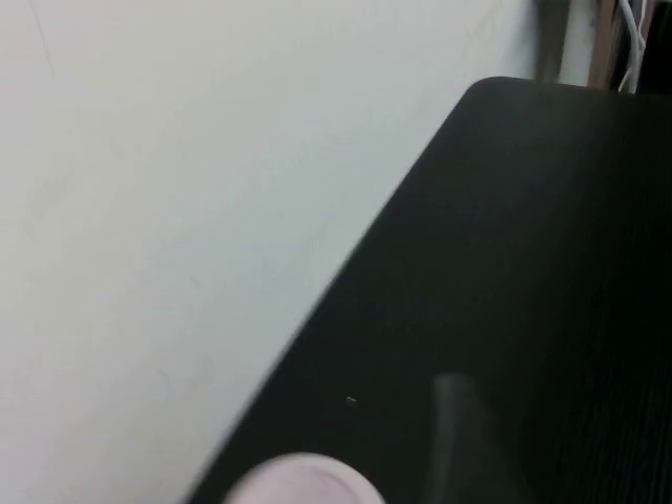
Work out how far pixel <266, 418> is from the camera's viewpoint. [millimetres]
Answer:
439 millimetres, roughly.
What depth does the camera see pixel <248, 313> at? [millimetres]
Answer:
Depth: 414 millimetres.
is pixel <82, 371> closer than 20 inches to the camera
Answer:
yes
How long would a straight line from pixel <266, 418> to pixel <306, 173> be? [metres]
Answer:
roughly 0.170 metres
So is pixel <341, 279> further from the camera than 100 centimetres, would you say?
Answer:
no
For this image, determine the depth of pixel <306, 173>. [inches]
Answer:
It's roughly 17.1 inches from the lens.
